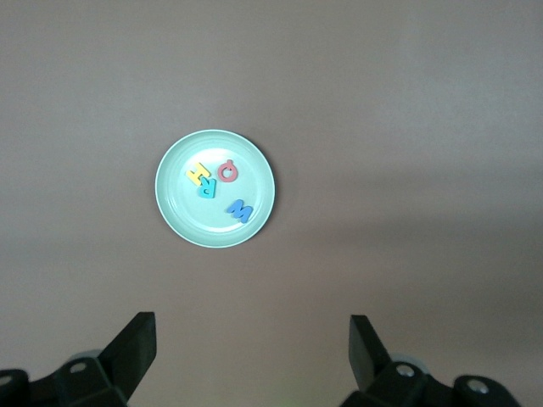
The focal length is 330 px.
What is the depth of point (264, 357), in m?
0.636
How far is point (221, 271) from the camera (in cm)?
60.4
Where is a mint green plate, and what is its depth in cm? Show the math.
Position in the image: (200, 218)
Edge pixels: (155, 188), (274, 188)
Apparent size = 274 - 155 = 119 px
Physical size: about 20.0 cm
Depth = focal length * physical size / apparent size = 330 * 20.0 / 119 = 55.5 cm
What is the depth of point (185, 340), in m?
0.629
